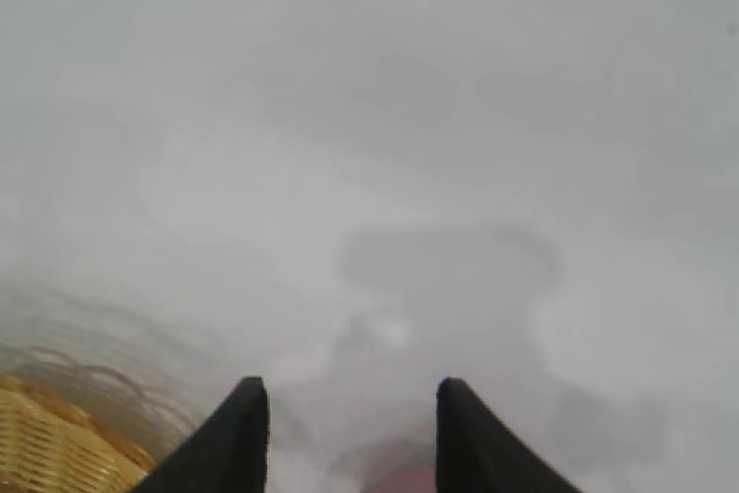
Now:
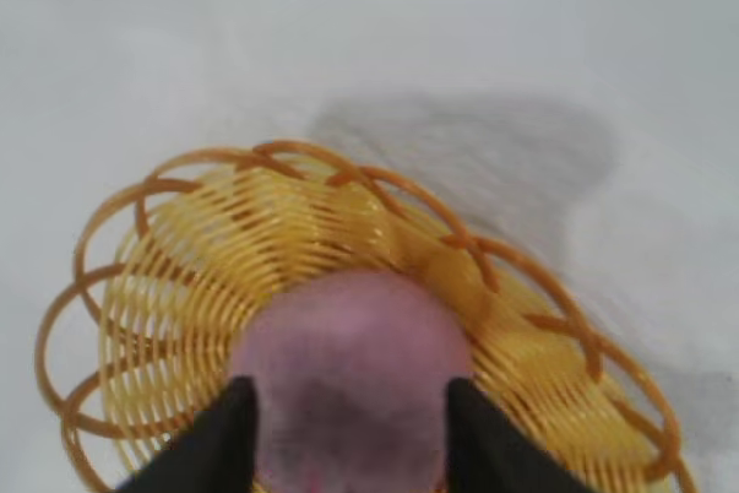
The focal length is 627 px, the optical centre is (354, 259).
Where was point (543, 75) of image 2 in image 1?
[143, 259]
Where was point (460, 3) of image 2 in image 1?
[83, 229]
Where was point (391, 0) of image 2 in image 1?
[42, 238]
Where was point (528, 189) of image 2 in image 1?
[151, 333]
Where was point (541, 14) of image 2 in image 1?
[132, 223]
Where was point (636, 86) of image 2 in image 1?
[198, 252]
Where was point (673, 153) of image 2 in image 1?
[230, 287]
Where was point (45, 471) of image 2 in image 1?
out of view
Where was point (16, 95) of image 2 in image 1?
out of view
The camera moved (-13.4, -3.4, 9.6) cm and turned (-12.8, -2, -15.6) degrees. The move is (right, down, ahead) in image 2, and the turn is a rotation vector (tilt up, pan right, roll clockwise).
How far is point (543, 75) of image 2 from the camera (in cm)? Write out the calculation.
Match in image 1: (143, 259)
Lens distortion: small
Corrected for the turn = (143, 259) rotated by (12.8, 2, 15.6) degrees = (187, 63)
Shift in x = 187 - 543 = -356 px
Pixels from centre = 187 - 354 = -167 px
Depth = (focal length * move right - pixels from centre * move ahead) / shift = (627 * (-13.4) - (-167) * 9.6) / (-356) = (-8401.8 - (-1603.2)) / (-356) = -6798.6 / (-356) = 19.1 cm
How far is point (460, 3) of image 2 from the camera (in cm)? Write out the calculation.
Match in image 1: (83, 229)
Lens distortion: small
Corrected for the turn = (83, 229) rotated by (12.8, 2, 15.6) degrees = (134, 15)
Shift in x = 134 - 460 = -326 px
Pixels from centre = 134 - 354 = -220 px
Depth = (focal length * move right - pixels from centre * move ahead) / shift = (627 * (-13.4) - (-220) * 9.6) / (-326) = (-8401.8 - (-2112)) / (-326) = -6289.8 / (-326) = 19.3 cm
